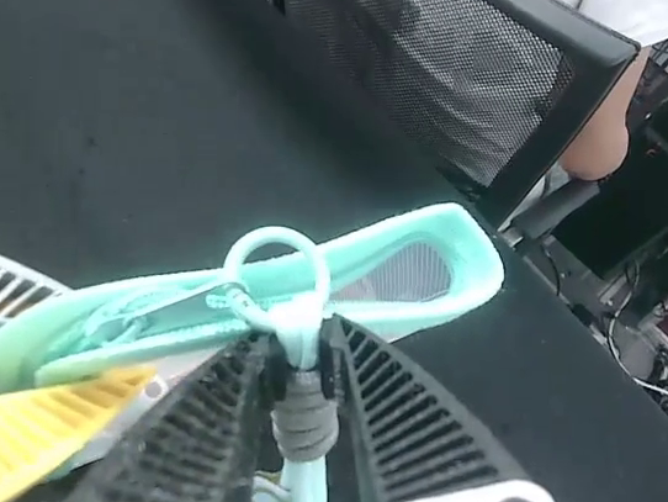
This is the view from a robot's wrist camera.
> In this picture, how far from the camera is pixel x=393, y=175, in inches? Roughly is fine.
18 in from the camera.
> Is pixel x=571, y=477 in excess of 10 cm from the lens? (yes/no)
Yes
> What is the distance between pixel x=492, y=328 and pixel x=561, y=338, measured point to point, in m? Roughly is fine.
That's roughly 0.06 m.
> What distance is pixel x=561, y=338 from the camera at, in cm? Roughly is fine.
It's 42 cm away.
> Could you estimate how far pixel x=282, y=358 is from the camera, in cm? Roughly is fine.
12 cm, roughly.
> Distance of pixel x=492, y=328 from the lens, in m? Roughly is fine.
The camera is 0.40 m from pixel x=492, y=328.
